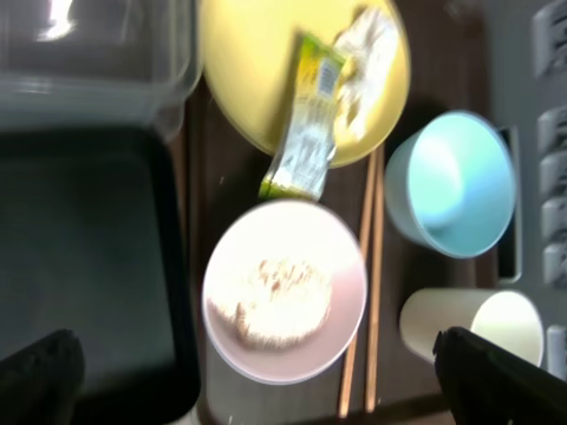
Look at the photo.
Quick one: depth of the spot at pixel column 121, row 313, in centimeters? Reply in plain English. Along the camera's viewing axis, the spot at pixel column 121, row 313 is 25.1 cm out.
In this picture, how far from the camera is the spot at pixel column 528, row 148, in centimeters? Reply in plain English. Measured from the camera, the spot at pixel column 528, row 148 is 36.9 cm away.
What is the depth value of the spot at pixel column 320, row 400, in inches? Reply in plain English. The depth of the spot at pixel column 320, row 400 is 12.4 in.
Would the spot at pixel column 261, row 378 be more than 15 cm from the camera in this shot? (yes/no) Yes.
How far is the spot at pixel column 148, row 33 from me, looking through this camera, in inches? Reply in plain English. Seen from the camera, the spot at pixel column 148, row 33 lies at a depth of 10.5 in.
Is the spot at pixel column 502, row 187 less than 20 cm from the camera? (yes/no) No.
